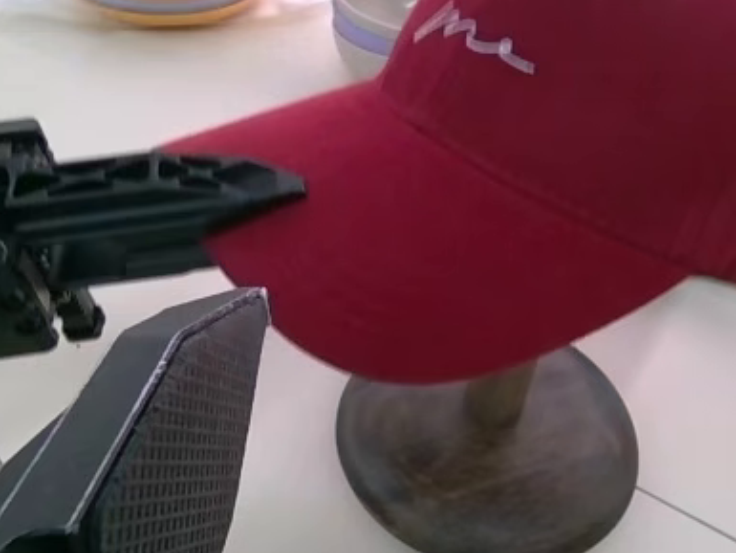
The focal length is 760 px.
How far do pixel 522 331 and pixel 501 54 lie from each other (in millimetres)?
83

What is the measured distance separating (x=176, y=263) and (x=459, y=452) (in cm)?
18.4

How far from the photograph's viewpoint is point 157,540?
6.9cm

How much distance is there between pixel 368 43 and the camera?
23.64 inches

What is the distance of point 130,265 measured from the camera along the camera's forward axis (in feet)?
0.694

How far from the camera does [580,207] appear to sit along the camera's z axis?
0.708ft

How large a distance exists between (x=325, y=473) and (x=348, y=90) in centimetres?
17.8

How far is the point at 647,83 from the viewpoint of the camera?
209mm

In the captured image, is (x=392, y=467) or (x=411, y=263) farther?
(x=392, y=467)

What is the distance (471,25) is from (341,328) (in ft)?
0.333

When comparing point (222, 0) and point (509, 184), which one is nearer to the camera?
point (509, 184)

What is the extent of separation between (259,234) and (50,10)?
2.023ft

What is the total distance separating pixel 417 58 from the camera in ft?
0.793

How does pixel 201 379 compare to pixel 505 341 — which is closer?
pixel 201 379

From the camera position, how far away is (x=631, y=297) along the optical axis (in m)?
0.210

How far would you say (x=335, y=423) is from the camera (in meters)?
0.366

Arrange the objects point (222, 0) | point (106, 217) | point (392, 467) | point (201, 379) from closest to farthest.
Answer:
point (201, 379)
point (106, 217)
point (392, 467)
point (222, 0)

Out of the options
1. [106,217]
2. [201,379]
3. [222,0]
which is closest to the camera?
[201,379]

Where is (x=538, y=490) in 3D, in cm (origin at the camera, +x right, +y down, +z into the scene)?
(7.8, 9.7, 33.8)

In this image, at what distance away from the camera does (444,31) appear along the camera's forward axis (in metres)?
0.235

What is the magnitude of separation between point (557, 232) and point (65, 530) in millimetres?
178

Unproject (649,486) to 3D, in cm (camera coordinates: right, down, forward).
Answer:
(13.6, 10.2, 35.5)

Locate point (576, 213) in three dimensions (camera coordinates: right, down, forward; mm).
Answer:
(61, -18, 216)
